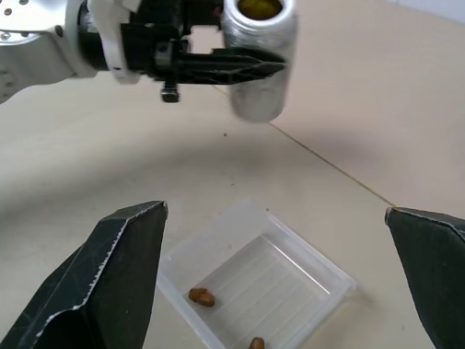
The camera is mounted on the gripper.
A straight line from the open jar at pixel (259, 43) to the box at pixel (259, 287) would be 16.8cm long.
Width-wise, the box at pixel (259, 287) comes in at 11.6cm.
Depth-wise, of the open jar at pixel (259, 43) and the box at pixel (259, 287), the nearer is the open jar.
